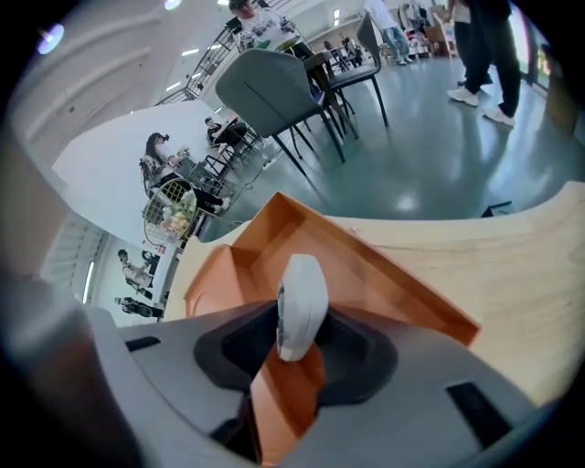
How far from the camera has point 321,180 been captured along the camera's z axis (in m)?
0.900

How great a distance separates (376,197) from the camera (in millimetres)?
625

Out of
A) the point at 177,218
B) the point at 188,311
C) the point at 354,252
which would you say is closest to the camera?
the point at 354,252

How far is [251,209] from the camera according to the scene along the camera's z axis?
132.1cm

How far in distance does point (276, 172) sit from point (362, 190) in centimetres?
96.4

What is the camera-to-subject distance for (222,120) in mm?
2924

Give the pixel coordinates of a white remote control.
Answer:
[300,303]

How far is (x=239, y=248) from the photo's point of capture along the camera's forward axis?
0.201 metres

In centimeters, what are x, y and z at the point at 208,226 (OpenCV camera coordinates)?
(-138.0, -14.2, 195.6)

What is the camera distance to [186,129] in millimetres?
2342

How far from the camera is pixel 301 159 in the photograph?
46.25 inches

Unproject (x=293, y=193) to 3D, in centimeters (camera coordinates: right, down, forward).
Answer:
(-2.0, -31.7, 101.7)

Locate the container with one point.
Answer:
(366, 261)

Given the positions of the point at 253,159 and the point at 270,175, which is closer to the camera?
the point at 270,175

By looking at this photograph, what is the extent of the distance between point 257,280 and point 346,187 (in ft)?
2.421

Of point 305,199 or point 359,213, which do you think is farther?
point 305,199

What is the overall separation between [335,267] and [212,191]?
9.096 feet

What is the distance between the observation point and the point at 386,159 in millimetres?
670

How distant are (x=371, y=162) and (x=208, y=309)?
3.192 ft
